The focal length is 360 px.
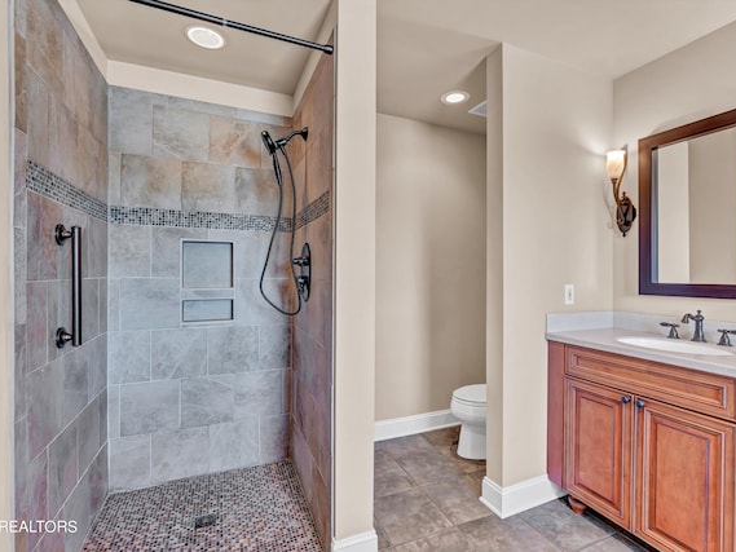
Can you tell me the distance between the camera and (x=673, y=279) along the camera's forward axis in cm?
195

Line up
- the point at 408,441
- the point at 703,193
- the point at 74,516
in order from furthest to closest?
the point at 408,441 → the point at 703,193 → the point at 74,516

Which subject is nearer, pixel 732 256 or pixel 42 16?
pixel 42 16

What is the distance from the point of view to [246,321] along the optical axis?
2343 mm

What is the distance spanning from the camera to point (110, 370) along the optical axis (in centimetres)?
206

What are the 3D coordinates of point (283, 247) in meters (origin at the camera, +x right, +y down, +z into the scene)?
(-0.56, -0.19, 2.43)

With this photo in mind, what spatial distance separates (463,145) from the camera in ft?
9.93

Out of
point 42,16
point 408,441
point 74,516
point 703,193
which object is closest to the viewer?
point 42,16

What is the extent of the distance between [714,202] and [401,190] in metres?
1.82

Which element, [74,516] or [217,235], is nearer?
[74,516]

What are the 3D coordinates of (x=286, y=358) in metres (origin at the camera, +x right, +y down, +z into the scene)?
(-0.54, 0.55, 2.43)

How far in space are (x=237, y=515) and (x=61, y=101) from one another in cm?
204

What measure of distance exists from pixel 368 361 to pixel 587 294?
1455 millimetres

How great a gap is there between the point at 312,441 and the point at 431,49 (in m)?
2.15

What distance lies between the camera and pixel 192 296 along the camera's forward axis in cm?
222

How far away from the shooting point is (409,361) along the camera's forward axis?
2830 millimetres

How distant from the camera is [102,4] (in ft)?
5.35

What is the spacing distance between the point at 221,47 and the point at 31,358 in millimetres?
1669

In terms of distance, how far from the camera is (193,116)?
2.21 metres

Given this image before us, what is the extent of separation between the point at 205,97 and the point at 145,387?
176cm

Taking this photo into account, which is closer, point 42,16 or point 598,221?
point 42,16

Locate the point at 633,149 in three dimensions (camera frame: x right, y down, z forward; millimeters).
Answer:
(1580, -754, 2124)

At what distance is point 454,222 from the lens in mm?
2992
